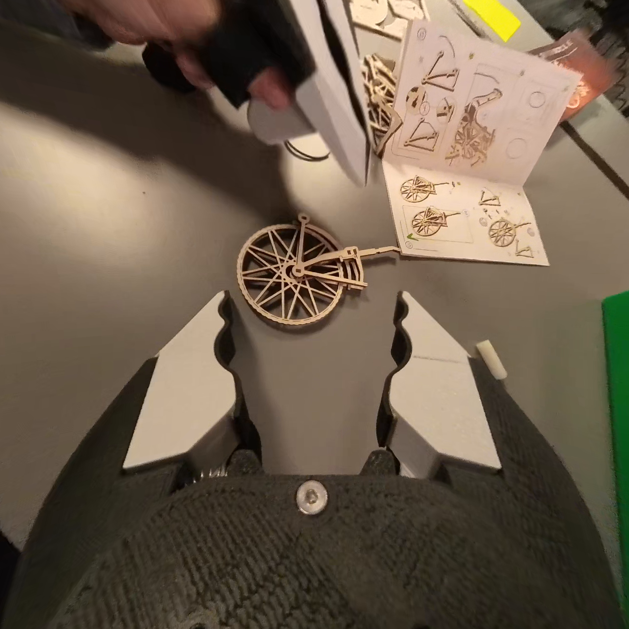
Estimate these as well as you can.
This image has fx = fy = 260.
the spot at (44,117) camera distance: 14.9 cm
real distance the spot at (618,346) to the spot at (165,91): 40.8 cm
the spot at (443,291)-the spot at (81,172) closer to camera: the spot at (81,172)
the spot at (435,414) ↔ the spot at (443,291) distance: 15.4 cm
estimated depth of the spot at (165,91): 17.8 cm
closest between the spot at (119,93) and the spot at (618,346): the spot at (119,93)
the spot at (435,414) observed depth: 7.0 cm
